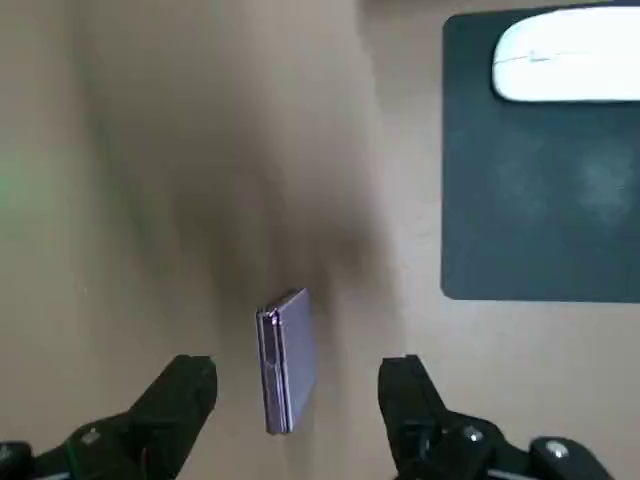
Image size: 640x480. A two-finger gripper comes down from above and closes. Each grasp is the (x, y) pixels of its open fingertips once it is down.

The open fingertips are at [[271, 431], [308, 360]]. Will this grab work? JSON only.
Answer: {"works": false, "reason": "slips"}

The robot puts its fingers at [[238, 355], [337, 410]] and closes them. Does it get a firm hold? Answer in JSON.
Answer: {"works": true}

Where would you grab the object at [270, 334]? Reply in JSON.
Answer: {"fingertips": [[241, 375], [335, 360]]}

